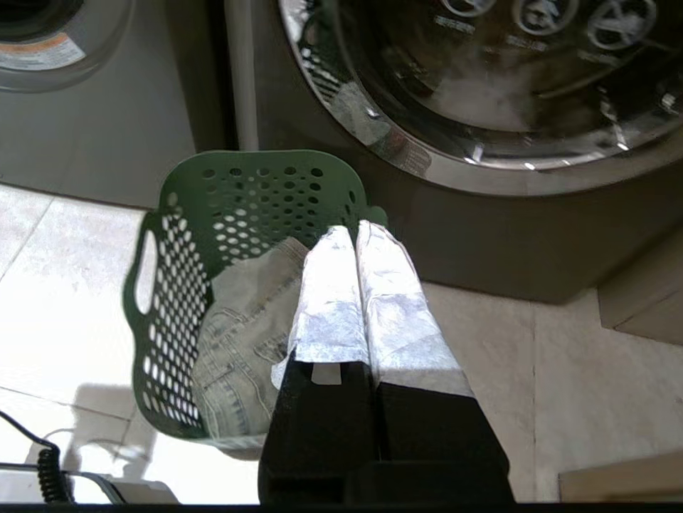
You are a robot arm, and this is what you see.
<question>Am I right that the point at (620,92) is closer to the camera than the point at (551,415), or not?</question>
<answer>yes</answer>
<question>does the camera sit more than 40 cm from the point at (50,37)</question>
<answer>yes</answer>
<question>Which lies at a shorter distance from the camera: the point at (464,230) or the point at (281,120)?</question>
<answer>the point at (281,120)</answer>
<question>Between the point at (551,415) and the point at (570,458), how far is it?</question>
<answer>approximately 7.1 cm</answer>
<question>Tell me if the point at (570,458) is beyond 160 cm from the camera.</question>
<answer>no</answer>
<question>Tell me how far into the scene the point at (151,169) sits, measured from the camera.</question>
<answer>approximately 80.6 cm</answer>
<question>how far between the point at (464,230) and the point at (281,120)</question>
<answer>approximately 33.3 cm</answer>
